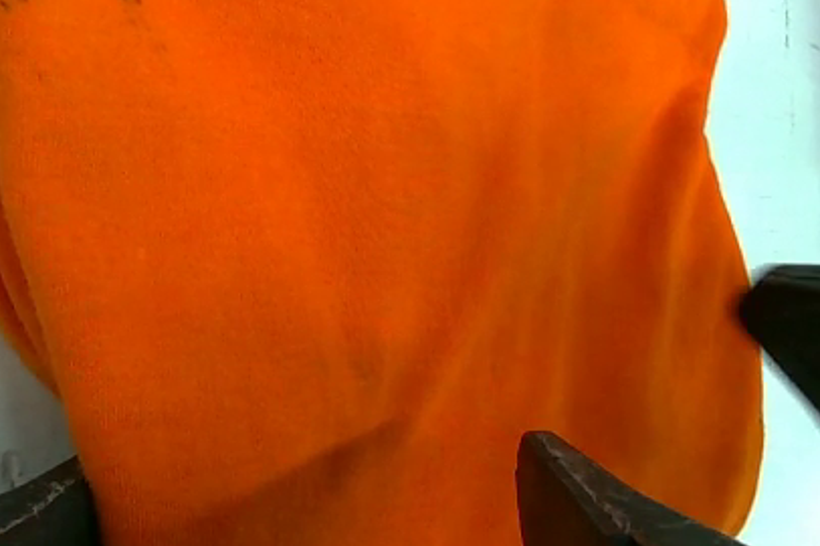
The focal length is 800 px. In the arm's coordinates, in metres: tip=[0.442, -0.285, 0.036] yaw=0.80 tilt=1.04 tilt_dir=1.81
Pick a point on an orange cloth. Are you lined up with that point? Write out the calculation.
Orange cloth: pixel (316, 166)
Where the gripper would land if it went straight down: (330, 446)
Offset right in the image ≈ -0.002 m
Offset up in the image ≈ 0.052 m
Image right, in the arm's axes = (cos(yaw), sin(yaw)) = (cos(0.80), sin(0.80)) = (0.697, 0.717)
Image up, in the arm's axes = (-sin(yaw), cos(yaw)) = (-0.717, 0.697)
Move = offset right × image right + offset up × image up = -0.002 × (0.697, 0.717) + 0.052 × (-0.717, 0.697) = (-0.039, 0.035) m
Goal = tip + move = (0.442, -0.285) + (-0.039, 0.035) = (0.403, -0.250) m
Length of the move = √((-0.039)² + 0.035²) = 0.052 m
Lined up (within 0.02 m)? 0.052 ≥ 0.02, so no
